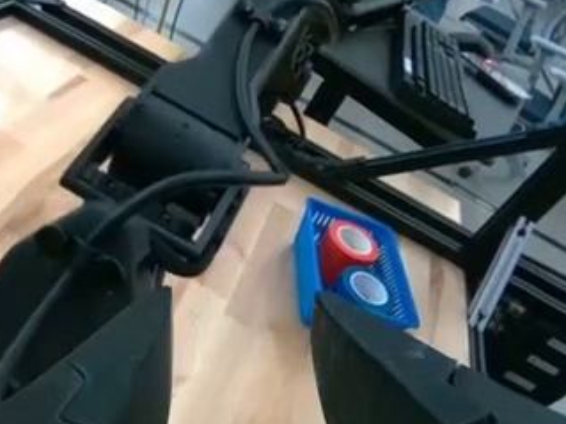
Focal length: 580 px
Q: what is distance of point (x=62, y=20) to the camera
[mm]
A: 868 millimeters
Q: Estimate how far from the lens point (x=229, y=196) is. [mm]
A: 289 millimeters
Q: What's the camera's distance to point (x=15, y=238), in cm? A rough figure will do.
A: 52 centimeters
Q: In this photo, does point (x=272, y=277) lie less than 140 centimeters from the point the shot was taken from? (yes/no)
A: Yes
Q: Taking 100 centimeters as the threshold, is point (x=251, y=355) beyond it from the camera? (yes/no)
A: No
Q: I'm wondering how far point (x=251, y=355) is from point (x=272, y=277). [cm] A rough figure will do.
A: 12 centimeters
